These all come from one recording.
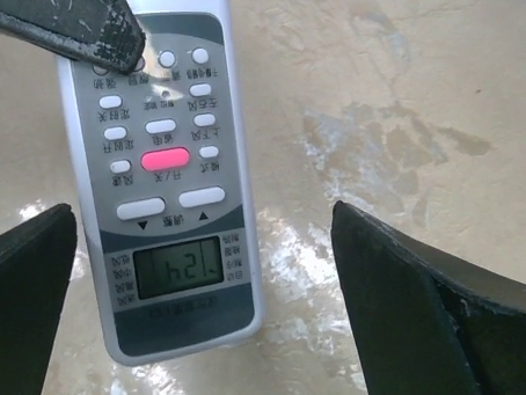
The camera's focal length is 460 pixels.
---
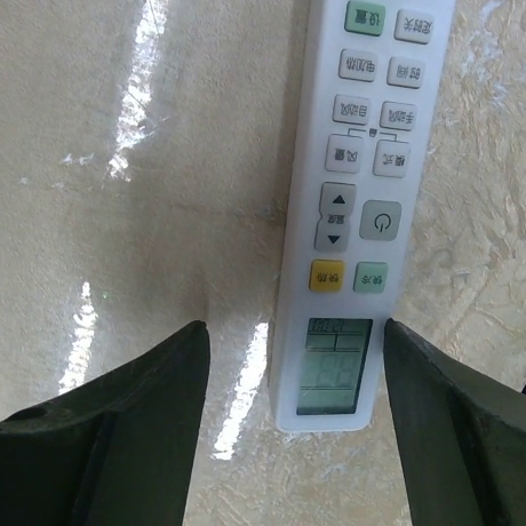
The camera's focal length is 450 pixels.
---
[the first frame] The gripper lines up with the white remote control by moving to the left.
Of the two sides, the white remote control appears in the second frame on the right.
